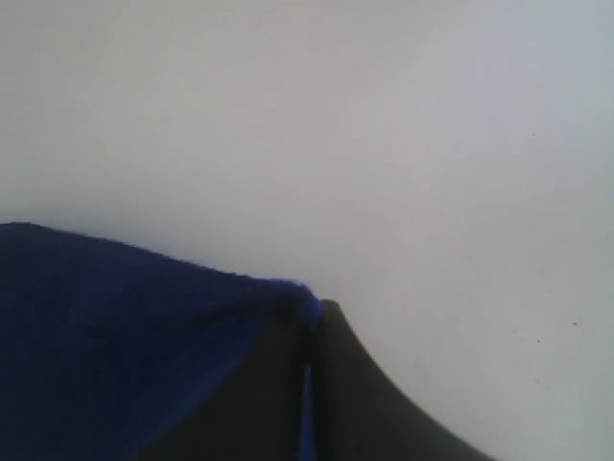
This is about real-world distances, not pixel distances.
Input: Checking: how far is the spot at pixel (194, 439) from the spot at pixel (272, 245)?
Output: 25.9 centimeters
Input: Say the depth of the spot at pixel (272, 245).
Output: 32.0 centimeters
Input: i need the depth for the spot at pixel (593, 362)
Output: 36.1 centimeters
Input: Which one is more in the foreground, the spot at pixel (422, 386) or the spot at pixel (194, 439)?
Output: the spot at pixel (194, 439)
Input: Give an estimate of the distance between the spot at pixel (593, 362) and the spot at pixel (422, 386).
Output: 14.4 centimeters
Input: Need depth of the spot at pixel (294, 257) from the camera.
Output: 32.2 centimeters
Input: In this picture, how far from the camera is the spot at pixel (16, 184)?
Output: 29.0 centimeters
